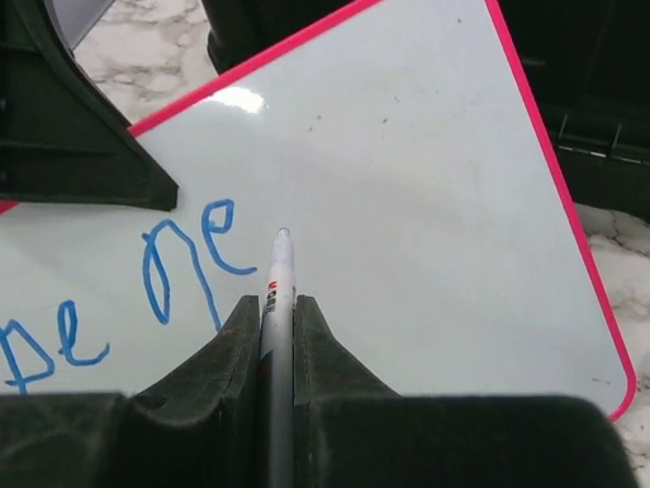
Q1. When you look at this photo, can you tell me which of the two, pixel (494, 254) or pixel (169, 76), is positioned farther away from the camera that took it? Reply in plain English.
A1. My answer is pixel (169, 76).

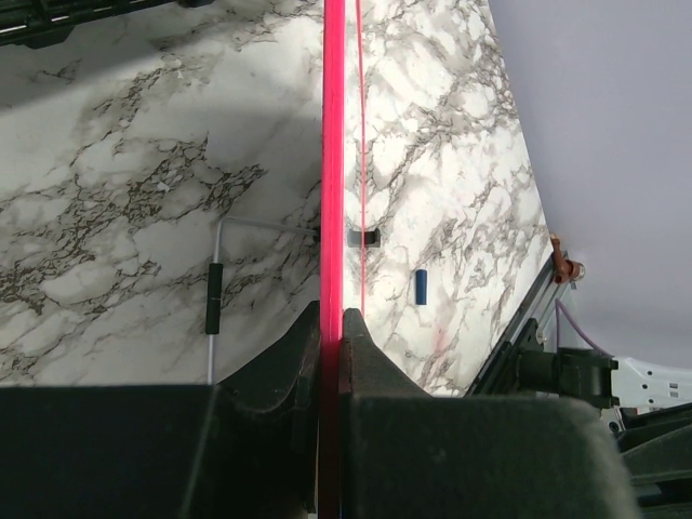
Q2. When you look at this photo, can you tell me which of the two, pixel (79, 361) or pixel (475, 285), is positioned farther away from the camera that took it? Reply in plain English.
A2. My answer is pixel (475, 285).

